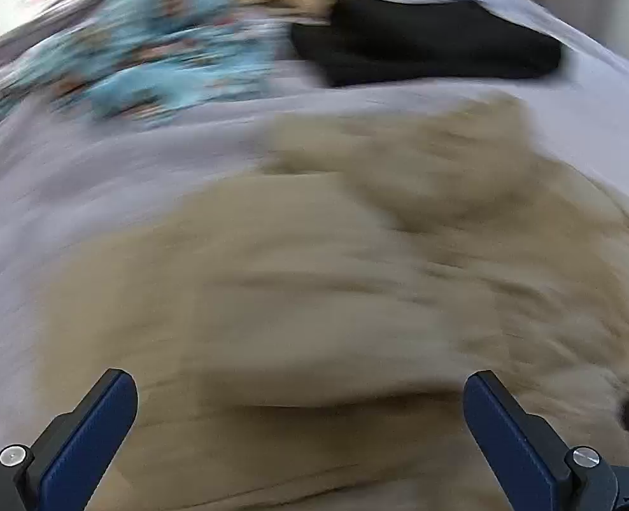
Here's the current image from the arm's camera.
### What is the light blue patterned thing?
It looks like a crumpled piece of fabric or clothing with a multicoloured pattern.

### Estimate the camera's range to the spot near (x=358, y=283). Use a full sentence.
As far as I can tell, the spot near (x=358, y=283) is 8.7 in from the camera.

### Compute the norm of the vector from the spot at (x=192, y=409) to the spot at (x=379, y=24). Use a full sentence.
The straight-line distance between the spot at (x=192, y=409) and the spot at (x=379, y=24) is 20.9 in.

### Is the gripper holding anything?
No, its fingers are open and nothing is gripped between them.

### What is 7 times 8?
It's 56.

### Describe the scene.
A rumpled tan cloth item lies on a pale sheet-like surface, with two gripper fingers in front of it. Behind it are a patterned blue fabric and a folded black cloth item. The image is somewhat blurred.

### What's the 3D distance the spot near (x=358, y=283) to the folded black garment near (x=429, y=40)? Use a full sentence.
The actual distance between the spot near (x=358, y=283) and the folded black garment near (x=429, y=40) is close to 18.4 in.

